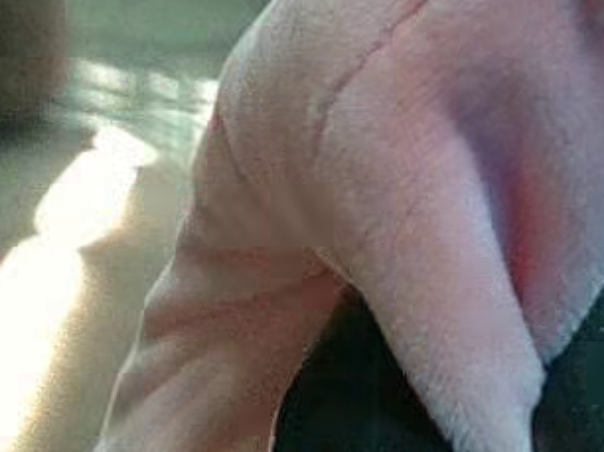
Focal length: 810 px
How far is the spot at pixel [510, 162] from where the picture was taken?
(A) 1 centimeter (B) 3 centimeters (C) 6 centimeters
C
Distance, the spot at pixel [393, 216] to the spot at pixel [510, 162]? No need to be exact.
1 centimeter
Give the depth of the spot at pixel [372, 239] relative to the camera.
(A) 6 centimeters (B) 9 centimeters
A
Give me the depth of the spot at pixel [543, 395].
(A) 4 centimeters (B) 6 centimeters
B
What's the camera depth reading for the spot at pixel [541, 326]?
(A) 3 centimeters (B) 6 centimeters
B
